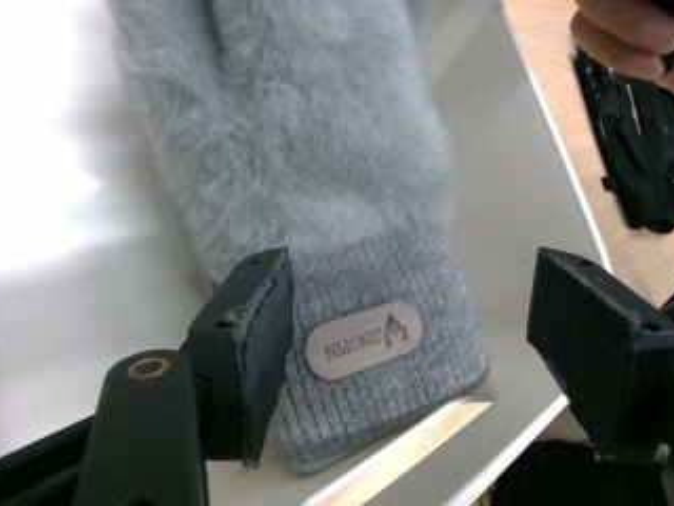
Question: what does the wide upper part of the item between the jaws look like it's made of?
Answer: It looks like a soft, fuzzy, fur-like fabric.

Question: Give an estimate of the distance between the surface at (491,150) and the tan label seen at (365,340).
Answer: about 4.0 inches

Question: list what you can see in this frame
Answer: A grey fuzzy knit item with a label, a white tray or box, black gripper jaws, part of a hand, and some black items off to the side.

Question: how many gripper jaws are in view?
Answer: There are two gripper jaws in view.

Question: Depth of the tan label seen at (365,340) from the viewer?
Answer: about 6.1 inches

